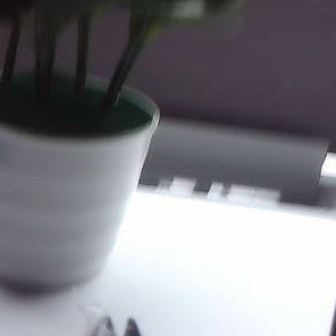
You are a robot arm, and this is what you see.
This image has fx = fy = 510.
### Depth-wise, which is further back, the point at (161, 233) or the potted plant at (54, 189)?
It's the point at (161, 233).

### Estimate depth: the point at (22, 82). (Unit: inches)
Looks like 17.2 in.

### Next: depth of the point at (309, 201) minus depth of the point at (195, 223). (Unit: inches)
Around 4.1 in deeper.

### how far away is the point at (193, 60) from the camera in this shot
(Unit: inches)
Depth: 27.0 in.

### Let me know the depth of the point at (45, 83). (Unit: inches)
The point at (45, 83) sits about 16.5 in away.

